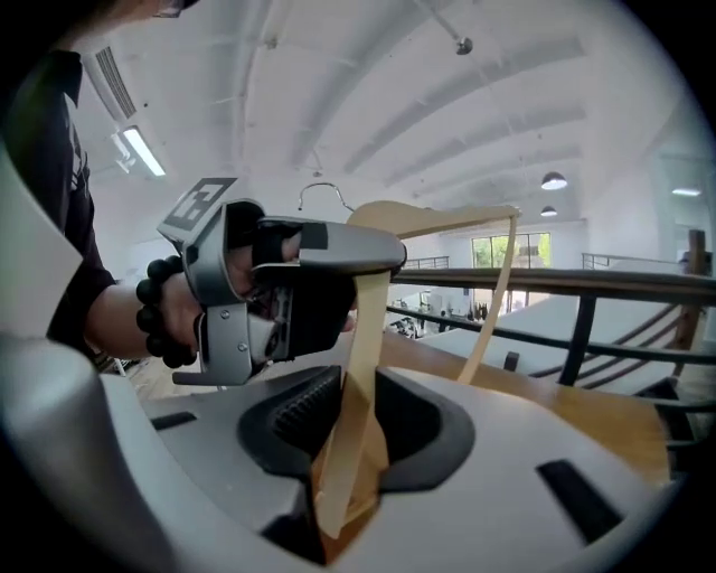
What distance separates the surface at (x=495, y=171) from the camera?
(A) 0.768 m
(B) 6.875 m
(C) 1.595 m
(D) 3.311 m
D
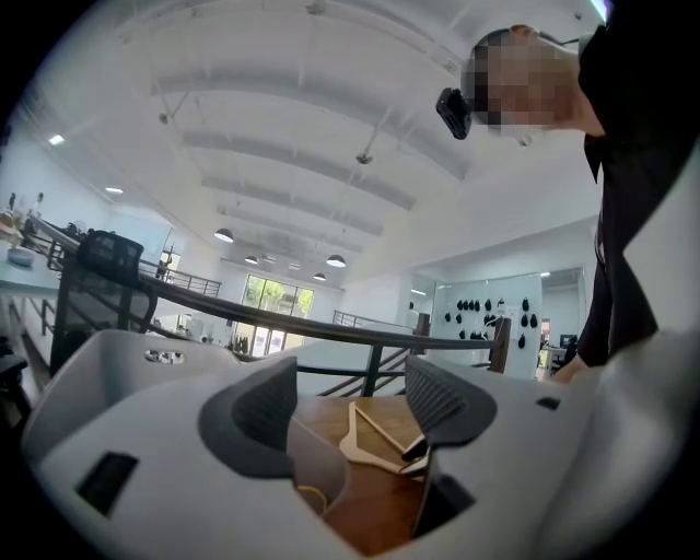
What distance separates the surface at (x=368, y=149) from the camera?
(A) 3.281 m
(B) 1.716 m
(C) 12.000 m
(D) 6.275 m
B
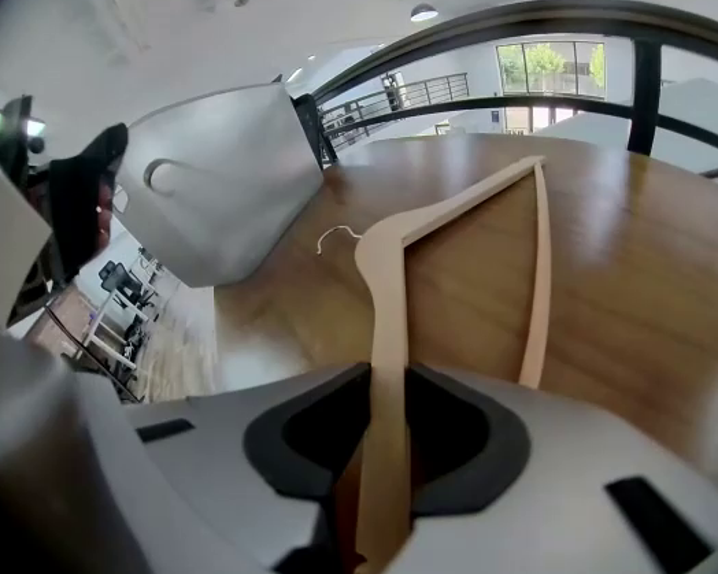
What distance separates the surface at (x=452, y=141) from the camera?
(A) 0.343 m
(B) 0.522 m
A
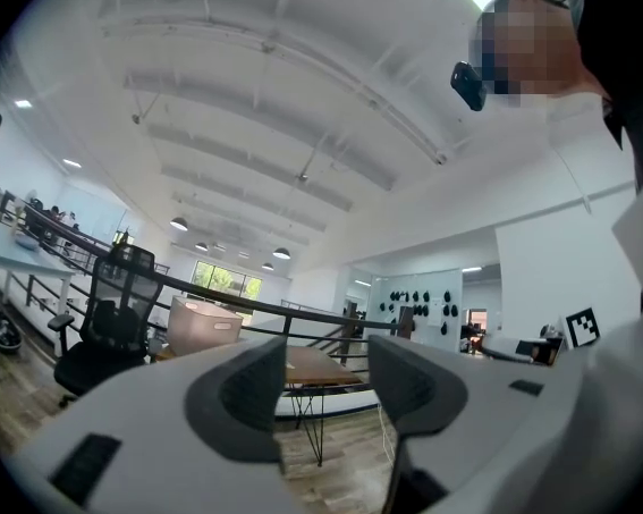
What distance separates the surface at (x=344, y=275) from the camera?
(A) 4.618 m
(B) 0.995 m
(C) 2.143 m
A
